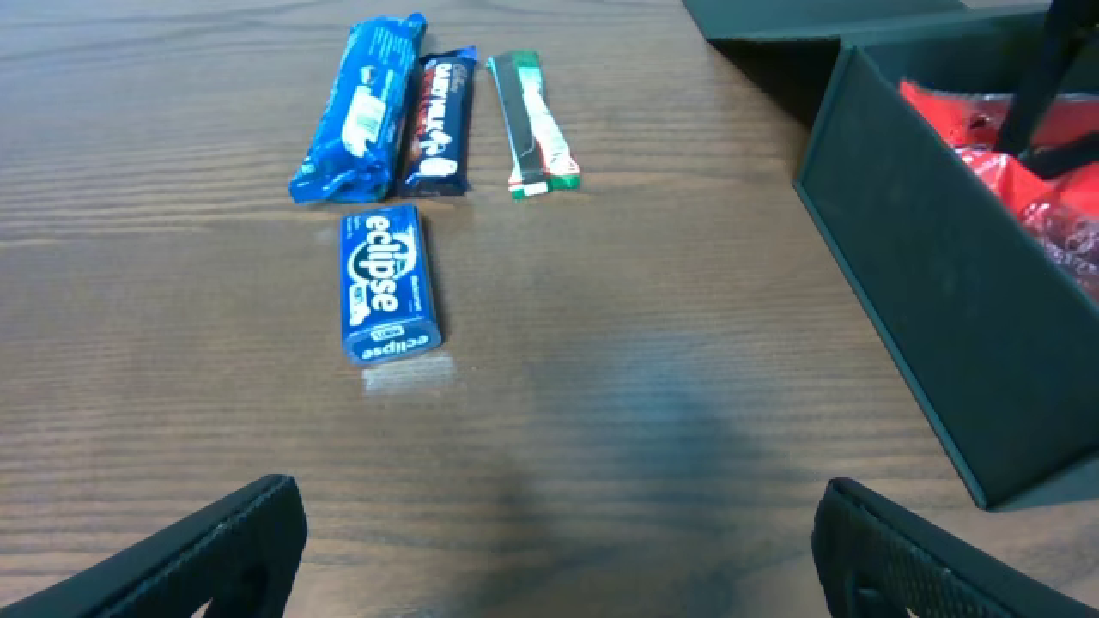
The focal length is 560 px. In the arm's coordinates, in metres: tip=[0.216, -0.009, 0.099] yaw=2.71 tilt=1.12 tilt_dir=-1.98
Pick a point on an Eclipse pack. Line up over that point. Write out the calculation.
Eclipse pack: at (388, 287)
Going straight down, the gripper lands: below the picture
Gap right in the picture ≈ -0.074 m
Gap up in the picture ≈ 0.125 m
Picture right, in the arm's axes = (cos(yaw), sin(yaw)) = (cos(2.71), sin(2.71)) = (-0.908, 0.418)
Picture up, in the arm's axes = (-sin(yaw), cos(yaw)) = (-0.418, -0.908)
Move = gap right × picture right + gap up × picture up = -0.074 × (-0.908, 0.418) + 0.125 × (-0.418, -0.908) = (0.015, -0.144) m
New position = tip + move = (0.216, -0.009) + (0.015, -0.144) = (0.231, -0.153) m
Length of the move = √(0.015² + (-0.144)²) = 0.145 m
Lined up already (within 0.02 m)? 0.145 ≥ 0.02, so no
